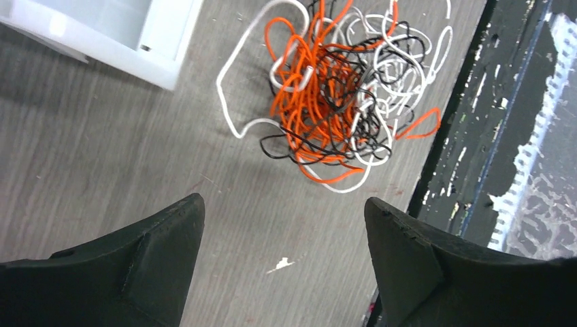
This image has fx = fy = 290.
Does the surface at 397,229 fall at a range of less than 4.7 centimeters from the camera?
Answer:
Nope
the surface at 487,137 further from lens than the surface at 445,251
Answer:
Yep
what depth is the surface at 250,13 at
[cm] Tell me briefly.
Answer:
20 centimeters.
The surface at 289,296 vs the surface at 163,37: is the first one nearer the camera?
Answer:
Nope
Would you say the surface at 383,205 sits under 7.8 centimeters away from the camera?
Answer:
Nope
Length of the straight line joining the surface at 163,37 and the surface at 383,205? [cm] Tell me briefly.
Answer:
Around 13 centimeters, point to point.
